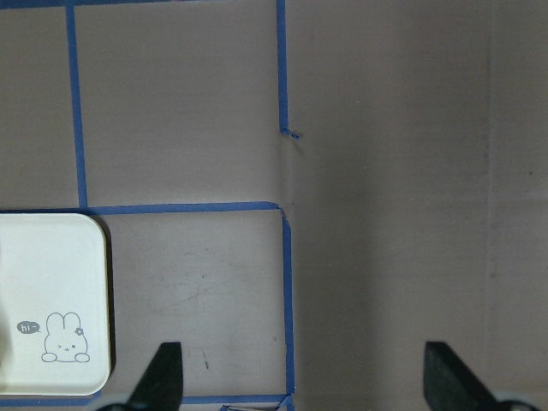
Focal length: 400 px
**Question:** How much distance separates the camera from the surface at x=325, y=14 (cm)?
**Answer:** About 45.0 centimeters from the camera.

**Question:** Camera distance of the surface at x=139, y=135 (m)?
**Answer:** Depth: 0.464 meters.

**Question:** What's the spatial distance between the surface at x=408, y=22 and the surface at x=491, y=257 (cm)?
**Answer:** About 29.0 centimeters, straight-line.

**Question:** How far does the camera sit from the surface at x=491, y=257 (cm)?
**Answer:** It's about 47.3 centimeters away.

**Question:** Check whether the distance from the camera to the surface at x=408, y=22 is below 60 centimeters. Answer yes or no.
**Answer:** yes

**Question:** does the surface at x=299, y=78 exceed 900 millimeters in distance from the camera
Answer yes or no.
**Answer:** no

